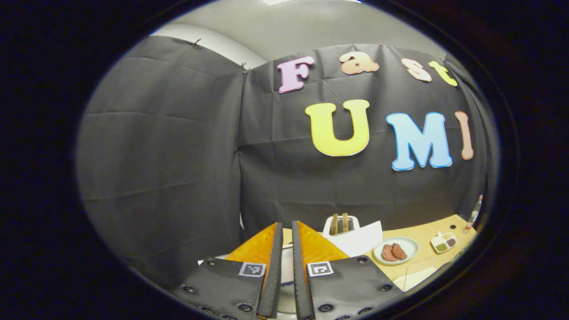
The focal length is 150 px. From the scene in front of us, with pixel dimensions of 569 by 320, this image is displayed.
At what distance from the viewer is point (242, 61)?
144.0 cm

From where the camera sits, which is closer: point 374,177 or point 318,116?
point 374,177

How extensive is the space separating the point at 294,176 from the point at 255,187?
283 mm

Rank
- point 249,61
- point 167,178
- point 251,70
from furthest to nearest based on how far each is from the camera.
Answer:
point 249,61 > point 251,70 > point 167,178

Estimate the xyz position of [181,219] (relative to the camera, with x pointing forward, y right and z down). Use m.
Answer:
(0.557, -0.565, 0.349)

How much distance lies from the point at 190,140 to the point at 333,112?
794mm

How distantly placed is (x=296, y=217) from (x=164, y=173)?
786 mm

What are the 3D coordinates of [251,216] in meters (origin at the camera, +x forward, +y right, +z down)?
(0.929, -0.239, 0.434)

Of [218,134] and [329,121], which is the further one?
[218,134]

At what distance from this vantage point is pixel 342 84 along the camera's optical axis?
64.2cm

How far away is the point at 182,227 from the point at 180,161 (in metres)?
0.42

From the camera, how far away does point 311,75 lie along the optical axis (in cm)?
73.8

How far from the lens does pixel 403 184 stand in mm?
514

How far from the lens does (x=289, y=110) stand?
79.7 cm

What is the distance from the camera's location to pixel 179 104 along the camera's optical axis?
1.833 feet

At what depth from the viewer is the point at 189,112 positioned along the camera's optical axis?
0.62 meters

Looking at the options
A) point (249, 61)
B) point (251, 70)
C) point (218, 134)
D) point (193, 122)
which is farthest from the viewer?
point (249, 61)

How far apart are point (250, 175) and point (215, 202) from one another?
303mm

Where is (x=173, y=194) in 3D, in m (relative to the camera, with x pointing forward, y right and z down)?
(0.545, -0.577, 0.185)

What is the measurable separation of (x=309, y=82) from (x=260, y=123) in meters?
0.44

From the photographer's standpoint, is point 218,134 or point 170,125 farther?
point 218,134

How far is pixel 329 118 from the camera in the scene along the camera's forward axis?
68.3 centimetres

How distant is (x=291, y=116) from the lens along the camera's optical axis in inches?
31.07
